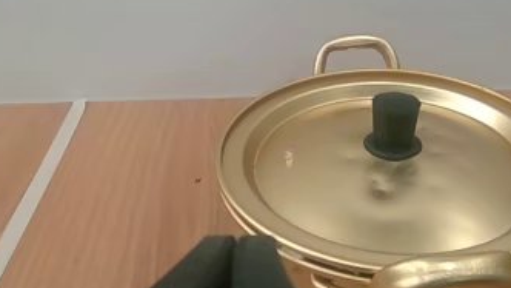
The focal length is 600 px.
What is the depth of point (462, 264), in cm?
21.0
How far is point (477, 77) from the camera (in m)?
0.503
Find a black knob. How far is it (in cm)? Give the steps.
Pixel: (393, 140)
Edges: (393, 93), (393, 160)
Apparent size = 160 - 93 = 67 px
Real size ~ 3.2 cm
Distance = focal length * real size / apparent size = 600 * 3.2 / 67 = 28.7 cm
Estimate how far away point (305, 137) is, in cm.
30.5
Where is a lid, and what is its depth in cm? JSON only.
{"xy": [368, 168], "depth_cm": 27.5}
